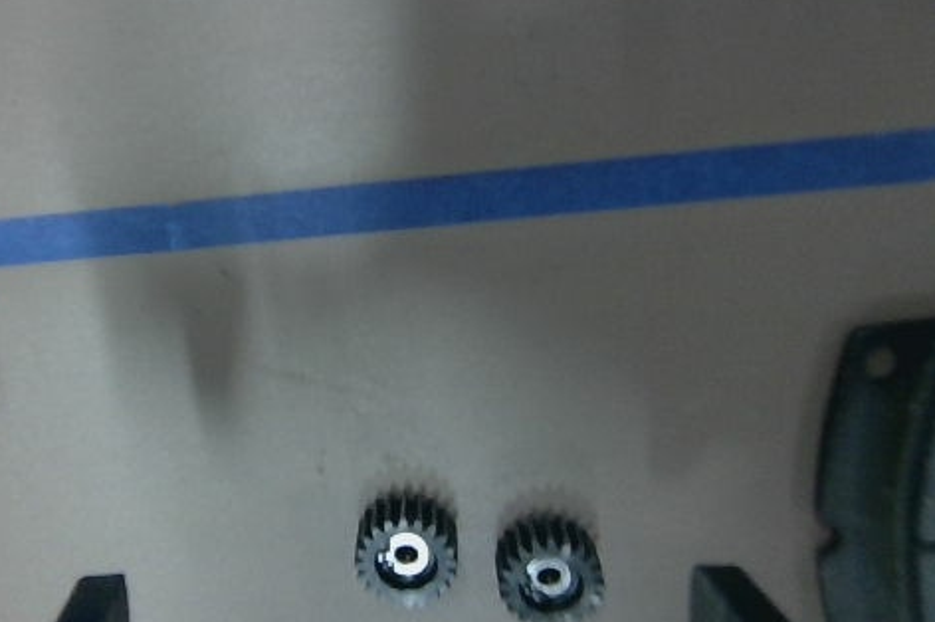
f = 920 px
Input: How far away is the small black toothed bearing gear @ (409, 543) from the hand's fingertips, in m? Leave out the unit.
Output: 0.049
